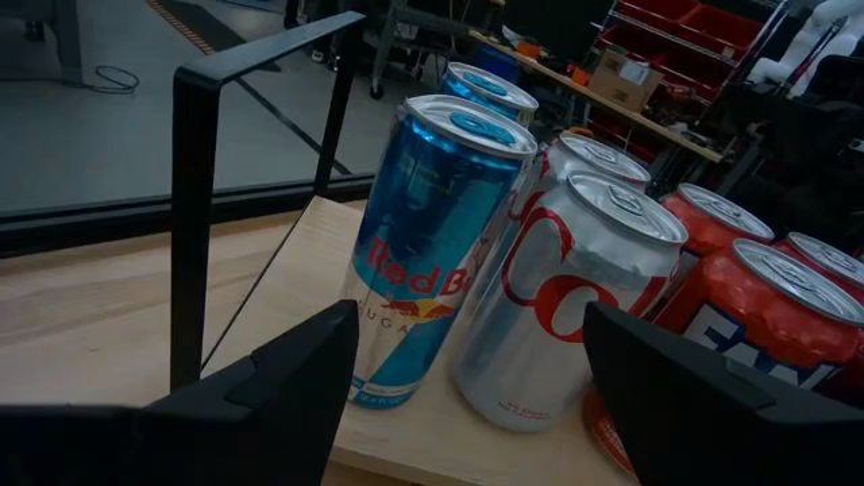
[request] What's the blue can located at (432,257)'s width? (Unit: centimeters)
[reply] About 4.8 centimeters.
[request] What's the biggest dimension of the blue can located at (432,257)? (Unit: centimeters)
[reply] About 14.2 centimeters.
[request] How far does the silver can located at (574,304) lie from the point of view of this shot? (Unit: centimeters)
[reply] About 17.5 centimeters.
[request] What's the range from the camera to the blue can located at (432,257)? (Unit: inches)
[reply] About 6.3 inches.
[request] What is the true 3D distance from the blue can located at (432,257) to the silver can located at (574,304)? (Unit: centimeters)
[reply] About 6.2 centimeters.
